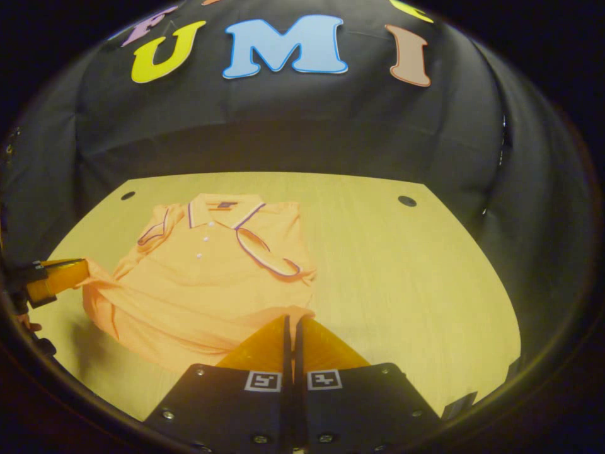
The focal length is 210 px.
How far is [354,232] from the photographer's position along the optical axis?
376mm

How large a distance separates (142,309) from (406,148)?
0.769 m

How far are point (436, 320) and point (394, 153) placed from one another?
53.2 centimetres

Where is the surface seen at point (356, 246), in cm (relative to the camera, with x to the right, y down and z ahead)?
(9.5, 3.8, 34.4)

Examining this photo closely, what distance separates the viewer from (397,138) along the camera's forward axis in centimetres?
50.9

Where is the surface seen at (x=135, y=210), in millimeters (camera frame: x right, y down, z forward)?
(-453, -56, 405)

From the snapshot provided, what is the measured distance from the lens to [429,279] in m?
0.282

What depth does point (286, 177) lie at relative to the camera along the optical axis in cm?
56.6

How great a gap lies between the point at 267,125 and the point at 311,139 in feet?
0.441

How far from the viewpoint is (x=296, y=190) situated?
501mm

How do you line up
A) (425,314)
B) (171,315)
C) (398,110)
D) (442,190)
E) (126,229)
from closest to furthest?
(171,315)
(425,314)
(126,229)
(398,110)
(442,190)

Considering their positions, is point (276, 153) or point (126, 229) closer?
point (126, 229)

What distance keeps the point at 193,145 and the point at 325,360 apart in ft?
2.217

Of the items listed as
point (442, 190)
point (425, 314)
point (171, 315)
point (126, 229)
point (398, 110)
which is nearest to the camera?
point (171, 315)

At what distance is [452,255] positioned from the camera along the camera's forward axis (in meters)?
0.325

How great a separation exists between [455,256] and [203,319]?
17.98 inches

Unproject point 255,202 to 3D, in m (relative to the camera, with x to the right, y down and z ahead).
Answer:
(-0.102, -0.062, 0.427)

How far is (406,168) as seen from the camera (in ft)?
1.873

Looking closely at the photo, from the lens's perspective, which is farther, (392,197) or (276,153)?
(276,153)

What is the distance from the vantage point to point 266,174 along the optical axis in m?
0.581

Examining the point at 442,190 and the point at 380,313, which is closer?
the point at 380,313

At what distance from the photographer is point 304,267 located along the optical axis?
271mm

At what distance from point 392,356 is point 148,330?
31.7 cm
